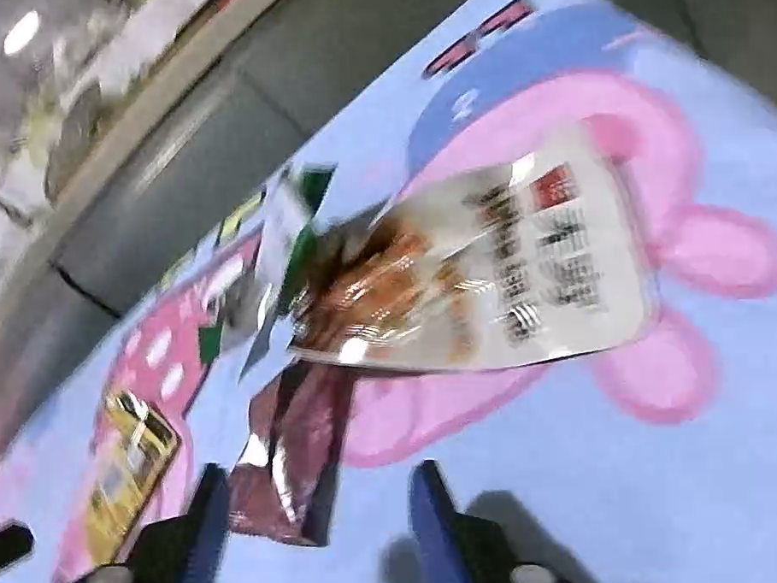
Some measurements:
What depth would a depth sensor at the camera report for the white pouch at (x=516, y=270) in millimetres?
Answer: 154
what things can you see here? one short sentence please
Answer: there's a white food pouch, a dark red wrapper, a green and white wrapper, a yellow wrapper and gripper fingers over a blue mat with a pink cartoon character.
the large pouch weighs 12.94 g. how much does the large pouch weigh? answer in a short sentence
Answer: the large pouch weighs 12.94 g.
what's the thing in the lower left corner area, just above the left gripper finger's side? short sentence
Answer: it's a yellow wrapper with some dark markings on it.
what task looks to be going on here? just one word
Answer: sorting
